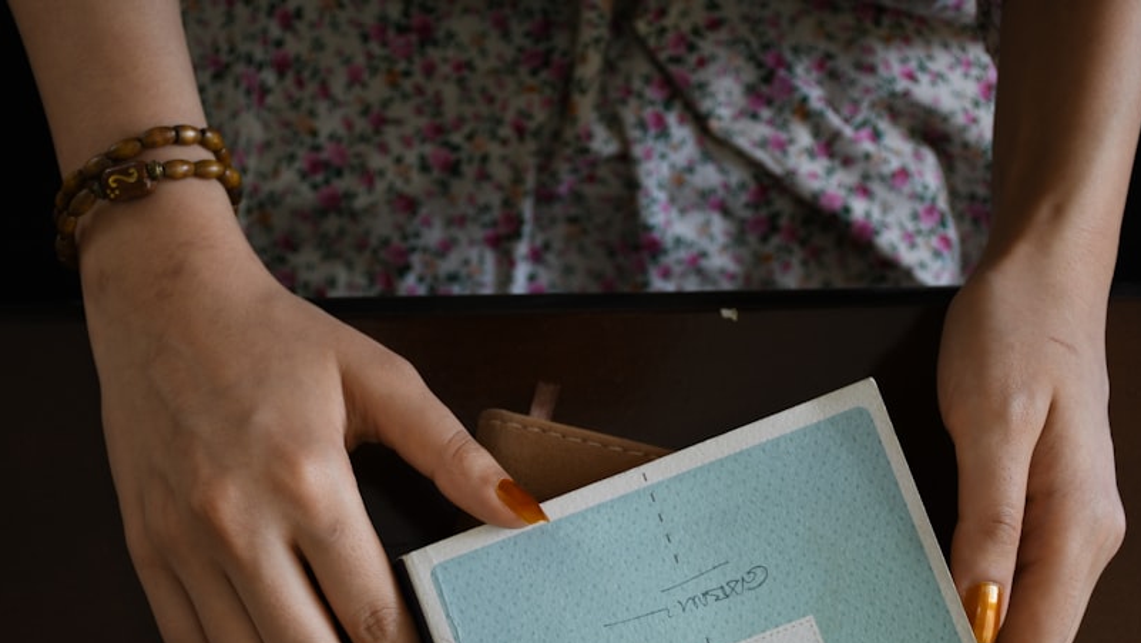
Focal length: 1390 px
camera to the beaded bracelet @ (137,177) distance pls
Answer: 0.418 meters
